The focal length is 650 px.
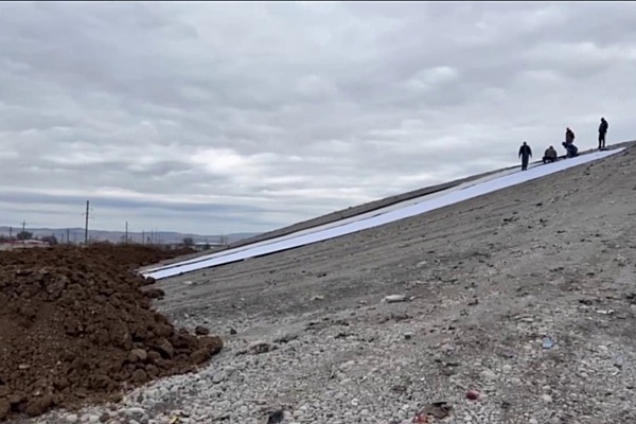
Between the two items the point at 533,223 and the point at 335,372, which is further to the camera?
the point at 533,223

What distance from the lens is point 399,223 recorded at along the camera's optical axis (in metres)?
16.2

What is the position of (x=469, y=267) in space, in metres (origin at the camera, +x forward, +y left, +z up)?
(8.85, -2.05, -0.76)

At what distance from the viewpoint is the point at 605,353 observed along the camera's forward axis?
17.0 feet

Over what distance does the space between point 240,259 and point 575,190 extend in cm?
786

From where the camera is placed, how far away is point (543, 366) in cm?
493

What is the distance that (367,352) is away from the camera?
5.45 metres

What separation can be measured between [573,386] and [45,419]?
3731 mm

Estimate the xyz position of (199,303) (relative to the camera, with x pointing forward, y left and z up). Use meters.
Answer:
(8.79, 1.59, -1.24)

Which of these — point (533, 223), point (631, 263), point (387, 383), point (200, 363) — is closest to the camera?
point (387, 383)

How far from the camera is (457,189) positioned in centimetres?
2175

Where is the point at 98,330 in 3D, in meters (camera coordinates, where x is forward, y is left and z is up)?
(5.61, 1.89, -1.02)

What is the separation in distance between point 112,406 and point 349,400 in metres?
1.71

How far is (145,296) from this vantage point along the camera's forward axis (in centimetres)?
938

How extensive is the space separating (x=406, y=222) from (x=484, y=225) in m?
3.54

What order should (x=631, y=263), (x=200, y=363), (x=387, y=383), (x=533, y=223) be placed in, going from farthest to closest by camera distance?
(x=533, y=223) > (x=631, y=263) > (x=200, y=363) > (x=387, y=383)

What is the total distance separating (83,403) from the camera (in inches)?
187

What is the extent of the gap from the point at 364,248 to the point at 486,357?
25.4 feet

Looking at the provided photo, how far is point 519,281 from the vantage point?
7.49 metres

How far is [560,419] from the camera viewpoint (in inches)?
164

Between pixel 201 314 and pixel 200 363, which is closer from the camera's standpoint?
pixel 200 363

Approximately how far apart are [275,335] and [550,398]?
2894 millimetres
